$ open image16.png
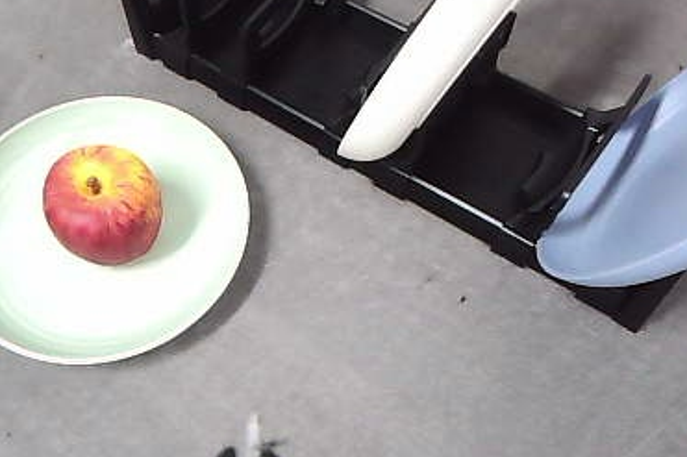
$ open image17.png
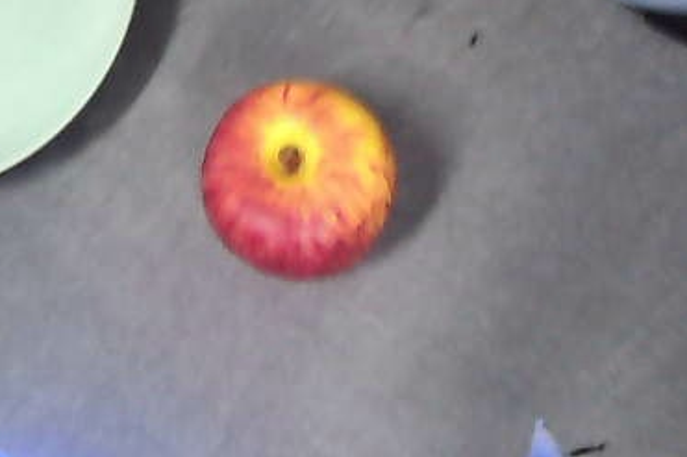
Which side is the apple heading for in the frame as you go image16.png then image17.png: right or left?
right

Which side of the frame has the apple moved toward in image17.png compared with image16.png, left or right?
right

